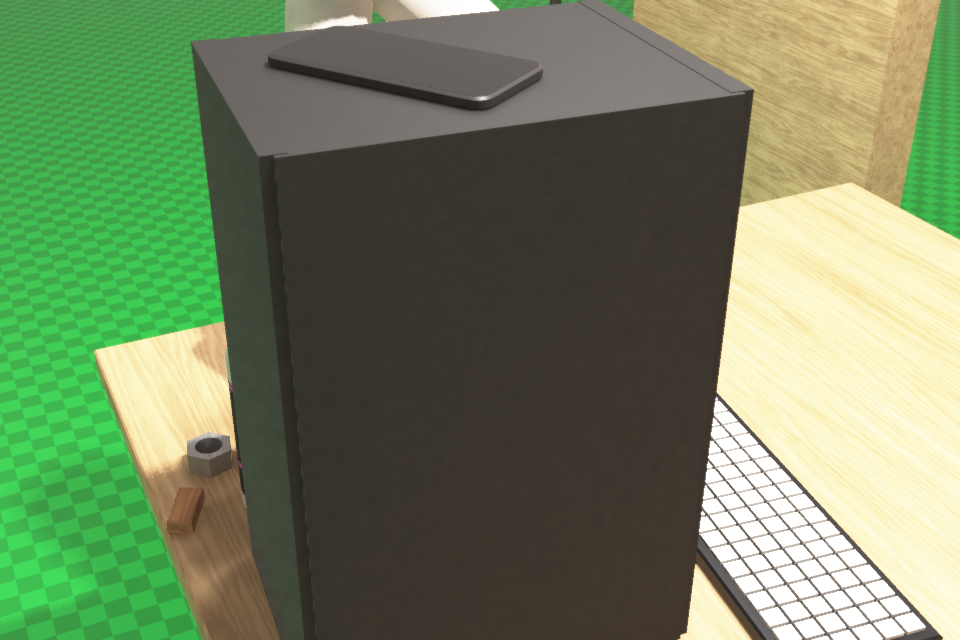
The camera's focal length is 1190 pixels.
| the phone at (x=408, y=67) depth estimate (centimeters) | 71 |
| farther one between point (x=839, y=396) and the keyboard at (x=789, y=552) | point (x=839, y=396) |
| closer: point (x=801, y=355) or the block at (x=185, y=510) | block at (x=185, y=510) |
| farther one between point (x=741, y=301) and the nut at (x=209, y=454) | point (x=741, y=301) |
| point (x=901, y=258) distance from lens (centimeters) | 146 |
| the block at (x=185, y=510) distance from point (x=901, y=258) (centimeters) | 92 |
